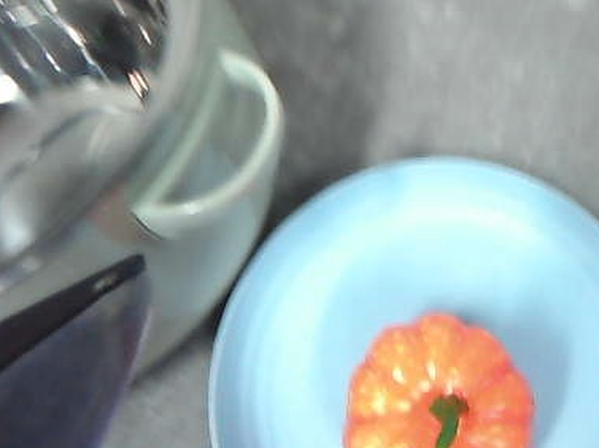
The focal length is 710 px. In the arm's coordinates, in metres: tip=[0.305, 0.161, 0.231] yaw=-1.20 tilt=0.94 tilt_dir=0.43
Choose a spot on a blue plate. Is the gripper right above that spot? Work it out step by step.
Blue plate: pixel (471, 240)
Going straight down, the gripper lands at: (430, 435)
Gap right in the image ≈ 0.020 m
Gap up in the image ≈ 0.097 m
Image right, in the arm's axes = (cos(yaw), sin(yaw)) = (cos(-1.20), sin(-1.20)) = (0.362, -0.932)
Image up, in the arm's axes = (-sin(yaw), cos(yaw)) = (0.932, 0.362)
Move = gap right × image right + gap up × image up = 0.020 × (0.362, -0.932) + 0.097 × (0.932, 0.362) = (0.098, 0.016) m
New position = tip + move = (0.305, 0.161) + (0.098, 0.016) = (0.403, 0.177) m
Length of the move = √(0.098² + 0.016²) = 0.099 m
Lined up (within 0.02 m)? 0.099 ≥ 0.02, so no
